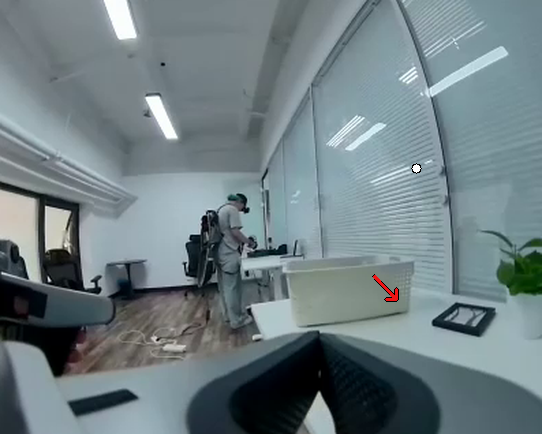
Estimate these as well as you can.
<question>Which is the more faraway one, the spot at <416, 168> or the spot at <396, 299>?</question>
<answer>The spot at <416, 168></answer>
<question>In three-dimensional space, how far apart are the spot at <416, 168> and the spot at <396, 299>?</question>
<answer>55.9 cm</answer>
